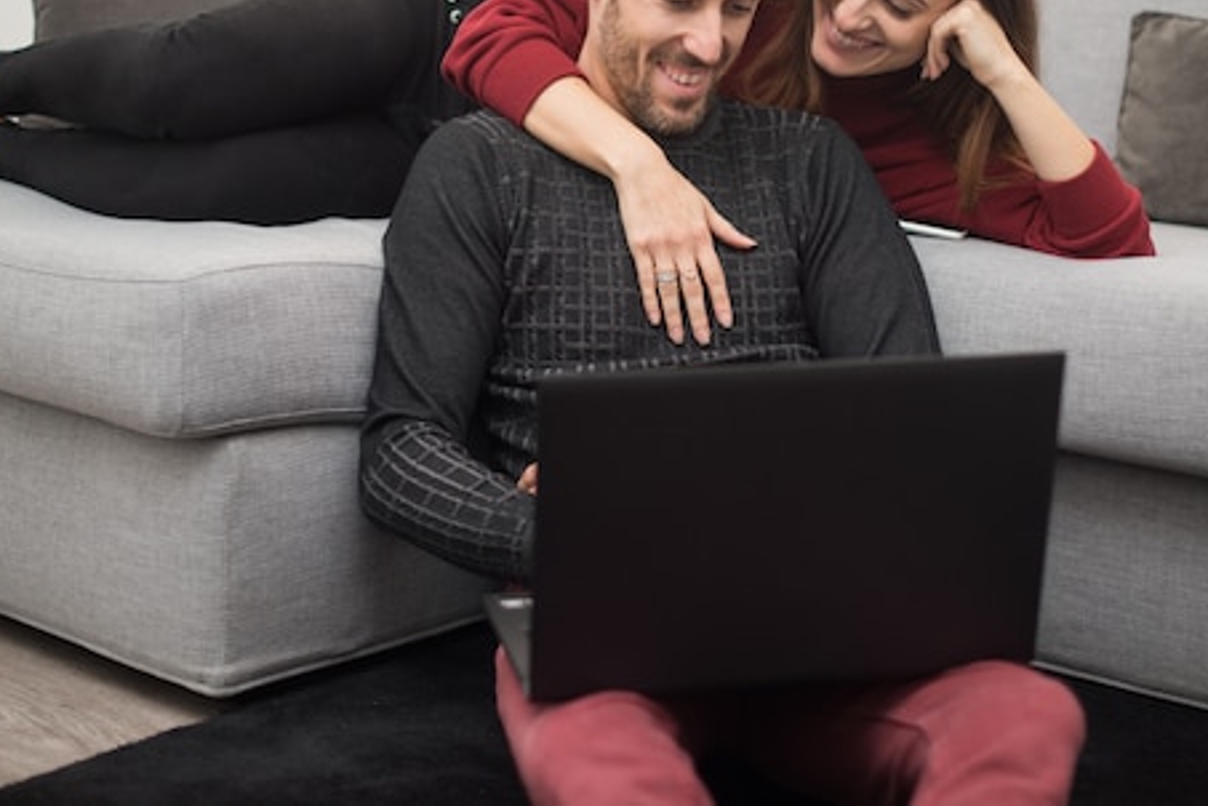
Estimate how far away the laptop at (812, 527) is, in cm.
129.2
